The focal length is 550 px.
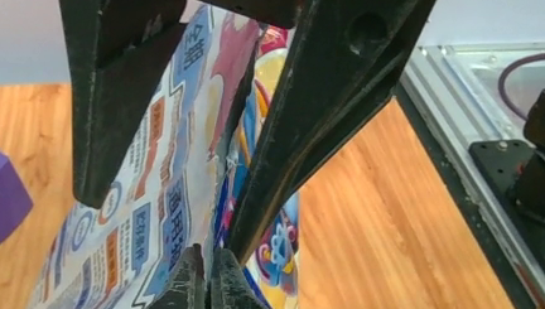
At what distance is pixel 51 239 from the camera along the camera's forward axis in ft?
1.609

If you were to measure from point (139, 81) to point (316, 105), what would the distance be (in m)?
0.063

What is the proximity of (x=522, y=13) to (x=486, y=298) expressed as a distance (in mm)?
483

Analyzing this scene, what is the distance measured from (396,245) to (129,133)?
0.412 metres

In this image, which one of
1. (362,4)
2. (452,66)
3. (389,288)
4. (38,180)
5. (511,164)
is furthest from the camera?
(452,66)

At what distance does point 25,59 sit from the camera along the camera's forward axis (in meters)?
0.689

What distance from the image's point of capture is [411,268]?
51.6 cm

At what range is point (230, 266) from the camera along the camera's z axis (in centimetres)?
12.2

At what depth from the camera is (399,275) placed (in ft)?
1.664

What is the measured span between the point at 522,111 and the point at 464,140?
0.111 metres

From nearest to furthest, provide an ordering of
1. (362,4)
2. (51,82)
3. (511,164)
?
(362,4) < (511,164) < (51,82)

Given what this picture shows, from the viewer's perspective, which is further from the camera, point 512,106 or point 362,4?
point 512,106

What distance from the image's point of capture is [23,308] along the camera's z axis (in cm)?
43.4

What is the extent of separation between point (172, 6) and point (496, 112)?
2.053 ft

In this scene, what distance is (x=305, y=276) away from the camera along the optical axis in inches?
19.47

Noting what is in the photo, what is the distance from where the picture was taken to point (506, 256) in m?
0.560

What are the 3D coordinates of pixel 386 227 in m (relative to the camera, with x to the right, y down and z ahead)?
(0.111, 0.073, 0.550)

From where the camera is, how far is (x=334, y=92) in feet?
0.410

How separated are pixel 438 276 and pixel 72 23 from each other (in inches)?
17.76

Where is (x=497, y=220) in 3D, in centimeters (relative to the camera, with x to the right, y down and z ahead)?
(22.7, 6.8, 57.6)

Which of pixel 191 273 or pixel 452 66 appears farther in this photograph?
pixel 452 66

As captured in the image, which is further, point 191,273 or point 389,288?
point 389,288

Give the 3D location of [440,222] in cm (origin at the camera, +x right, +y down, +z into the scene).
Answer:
(16.7, 6.9, 56.2)
